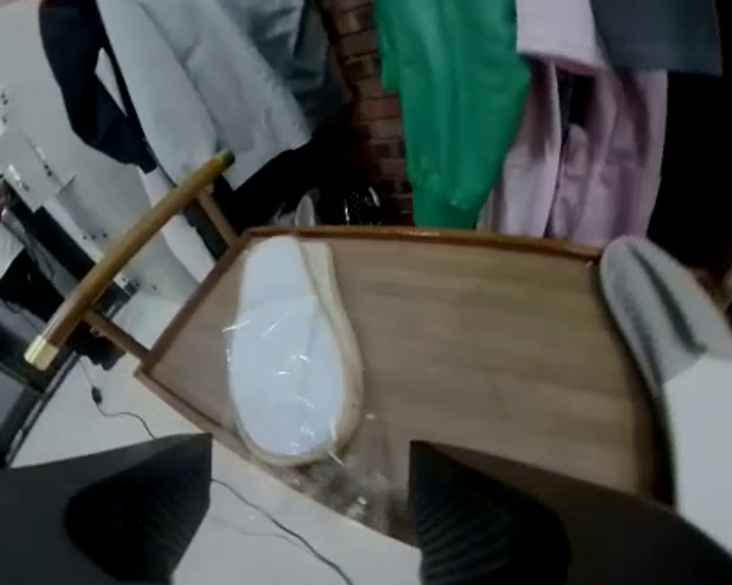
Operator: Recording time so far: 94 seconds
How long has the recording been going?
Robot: 94 seconds
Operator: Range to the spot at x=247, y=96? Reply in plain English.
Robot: In camera coordinates, the spot at x=247, y=96 has a depth of 16.3 inches.
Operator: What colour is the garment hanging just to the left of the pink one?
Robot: It is bright green.
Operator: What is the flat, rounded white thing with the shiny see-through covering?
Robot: It looks like a pair of shoe insoles or flat slippers in a clear plastic bag.
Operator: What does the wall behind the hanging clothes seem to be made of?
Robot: It seems to be made of brick.
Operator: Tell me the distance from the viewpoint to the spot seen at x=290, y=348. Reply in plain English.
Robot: The distance between the lens and the spot seen at x=290, y=348 is 6.5 inches.
